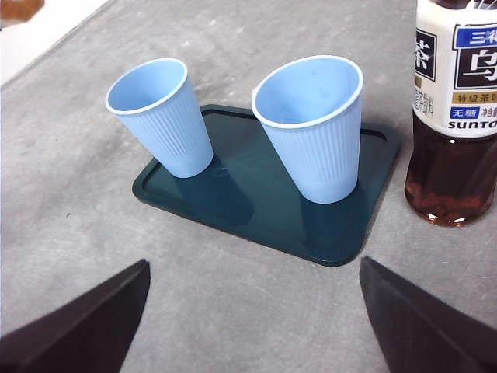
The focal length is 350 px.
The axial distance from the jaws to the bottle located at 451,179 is 12.4 cm.
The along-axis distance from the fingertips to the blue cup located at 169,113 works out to 22.4 cm.
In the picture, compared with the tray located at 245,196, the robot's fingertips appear lower.
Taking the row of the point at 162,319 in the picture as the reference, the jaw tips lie above it.
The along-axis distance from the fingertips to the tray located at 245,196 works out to 22.8 cm.
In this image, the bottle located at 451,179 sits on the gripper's right.
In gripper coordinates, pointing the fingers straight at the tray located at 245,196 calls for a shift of 1.0 cm left and 6.9 cm down.
